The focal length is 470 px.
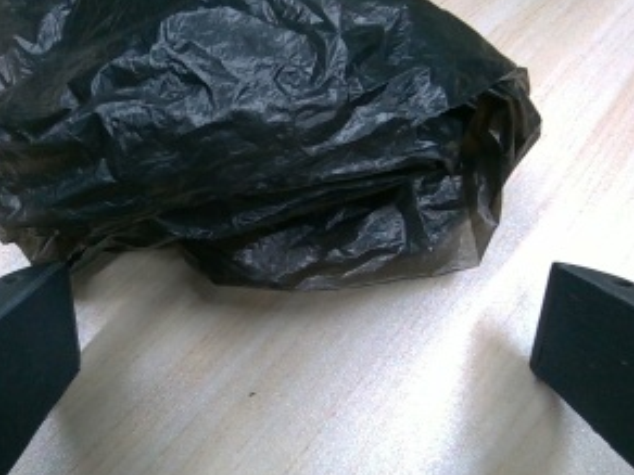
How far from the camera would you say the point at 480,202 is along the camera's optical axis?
88mm

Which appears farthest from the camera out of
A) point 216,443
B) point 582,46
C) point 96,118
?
point 582,46

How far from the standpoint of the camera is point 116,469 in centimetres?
8.5

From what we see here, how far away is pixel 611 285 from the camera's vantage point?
78 millimetres

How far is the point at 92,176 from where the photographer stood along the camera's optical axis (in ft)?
0.219

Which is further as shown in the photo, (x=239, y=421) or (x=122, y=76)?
(x=239, y=421)

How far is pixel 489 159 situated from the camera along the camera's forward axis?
8.5cm

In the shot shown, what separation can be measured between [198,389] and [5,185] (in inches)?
2.06

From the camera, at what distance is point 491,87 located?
0.255ft

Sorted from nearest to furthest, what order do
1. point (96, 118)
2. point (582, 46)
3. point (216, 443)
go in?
1. point (96, 118)
2. point (216, 443)
3. point (582, 46)

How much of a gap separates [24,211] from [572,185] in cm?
12.3

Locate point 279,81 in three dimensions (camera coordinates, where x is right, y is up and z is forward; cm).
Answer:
(-0.6, 2.3, 6.9)

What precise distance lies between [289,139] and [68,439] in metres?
0.072

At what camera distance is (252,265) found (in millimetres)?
80

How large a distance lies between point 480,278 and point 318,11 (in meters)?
0.069

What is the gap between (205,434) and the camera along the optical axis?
0.294 ft

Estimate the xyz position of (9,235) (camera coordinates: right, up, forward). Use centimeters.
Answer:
(-5.3, 0.0, 7.5)

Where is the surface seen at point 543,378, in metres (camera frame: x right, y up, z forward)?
(0.045, -0.029, 0.100)

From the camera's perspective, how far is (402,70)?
2.92 inches

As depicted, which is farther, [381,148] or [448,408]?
[448,408]

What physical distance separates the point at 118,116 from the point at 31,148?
0.048 feet

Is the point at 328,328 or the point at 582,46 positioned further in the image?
the point at 582,46

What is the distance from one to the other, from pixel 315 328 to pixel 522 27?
116 millimetres
